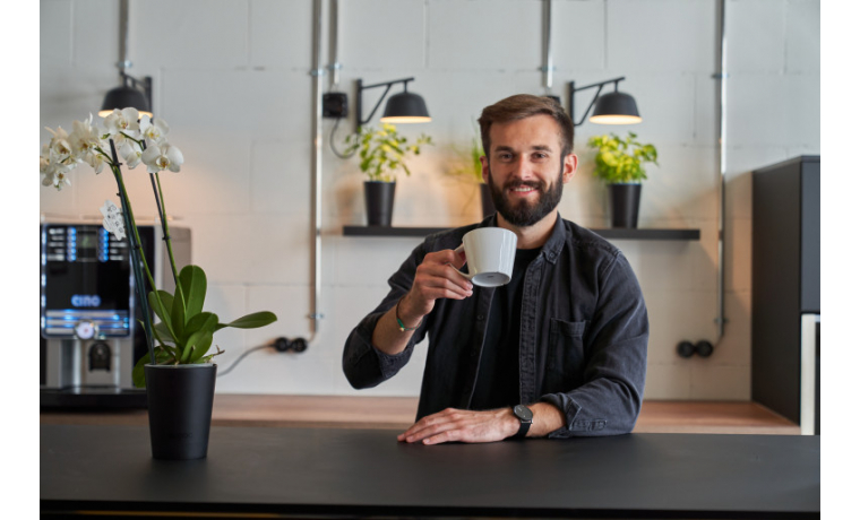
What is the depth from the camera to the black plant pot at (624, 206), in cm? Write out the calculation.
Edges: (624, 183), (624, 228)
Real span across the view ≈ 15.9 cm
Apparent span = 228 - 183 = 45 px
Focal length ≈ 790 px
Depth = focal length × real span / apparent span = 790 × 15.9 / 45 = 279.1 cm
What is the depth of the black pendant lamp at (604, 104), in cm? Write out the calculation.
Edges: (566, 108), (636, 101)
Real span across the view ≈ 23.5 cm
Apparent span = √((636 - 566)² + (108 - 101)²) = 70 px
Depth = focal length × real span / apparent span = 790 × 23.5 / 70 = 265.2 cm
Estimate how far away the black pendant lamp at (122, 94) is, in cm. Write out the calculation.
Edges: (98, 112), (151, 112)
Real span across the view ≈ 17.8 cm
Apparent span = 151 - 98 = 53 px
Depth = focal length × real span / apparent span = 790 × 17.8 / 53 = 265.3 cm
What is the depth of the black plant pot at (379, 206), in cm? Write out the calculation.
Edges: (380, 181), (380, 227)
Real span across the view ≈ 16.2 cm
Apparent span = 227 - 181 = 46 px
Depth = focal length × real span / apparent span = 790 × 16.2 / 46 = 278.2 cm
